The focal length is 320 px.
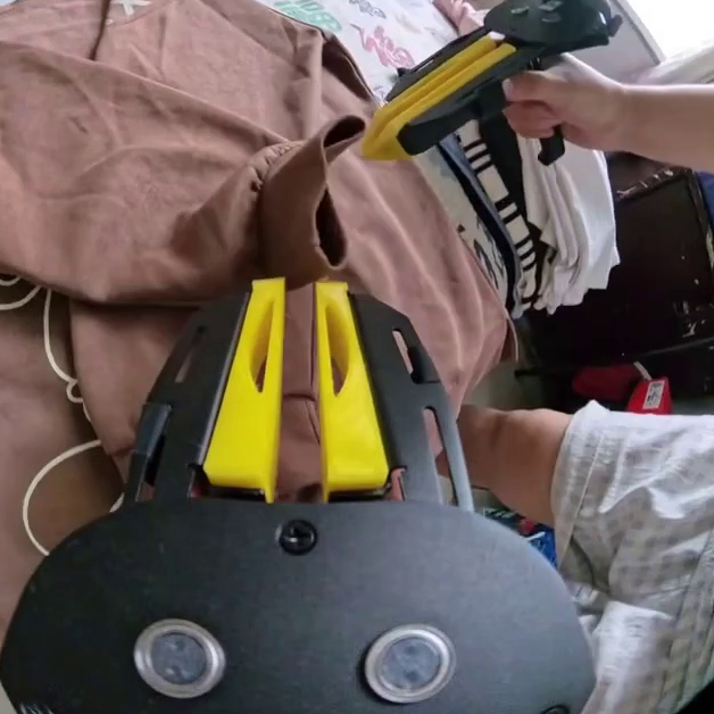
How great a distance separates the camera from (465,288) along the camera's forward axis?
32.4 centimetres

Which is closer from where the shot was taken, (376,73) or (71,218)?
(71,218)

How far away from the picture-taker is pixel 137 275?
0.477ft

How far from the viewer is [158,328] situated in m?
0.161

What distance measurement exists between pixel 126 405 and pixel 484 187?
46.7cm

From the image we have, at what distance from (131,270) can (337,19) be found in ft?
1.610

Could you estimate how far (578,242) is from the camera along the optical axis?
38.0cm

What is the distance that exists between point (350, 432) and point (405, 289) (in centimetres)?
22.6

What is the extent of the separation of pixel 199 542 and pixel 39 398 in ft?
0.558

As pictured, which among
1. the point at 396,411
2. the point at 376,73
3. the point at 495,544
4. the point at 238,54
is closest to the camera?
the point at 495,544

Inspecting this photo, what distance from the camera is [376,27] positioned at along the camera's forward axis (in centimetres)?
35.2

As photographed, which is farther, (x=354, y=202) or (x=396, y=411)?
(x=354, y=202)

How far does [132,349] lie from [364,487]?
0.503 ft

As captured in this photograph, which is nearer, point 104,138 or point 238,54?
point 104,138

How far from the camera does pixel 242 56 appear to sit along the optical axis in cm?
20.0

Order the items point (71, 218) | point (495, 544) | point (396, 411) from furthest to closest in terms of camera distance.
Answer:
1. point (71, 218)
2. point (396, 411)
3. point (495, 544)

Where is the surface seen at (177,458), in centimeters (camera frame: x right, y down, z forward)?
(-3.8, 2.4, 6.2)

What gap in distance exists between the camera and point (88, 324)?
0.451ft

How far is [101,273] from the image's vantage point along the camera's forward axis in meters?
0.136

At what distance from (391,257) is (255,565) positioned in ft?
0.878

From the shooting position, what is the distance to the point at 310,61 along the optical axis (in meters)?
0.225

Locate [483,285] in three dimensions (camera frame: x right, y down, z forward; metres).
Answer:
(0.144, -0.074, 0.341)

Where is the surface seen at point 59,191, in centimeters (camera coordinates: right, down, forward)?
(-18.2, -9.5, 12.1)
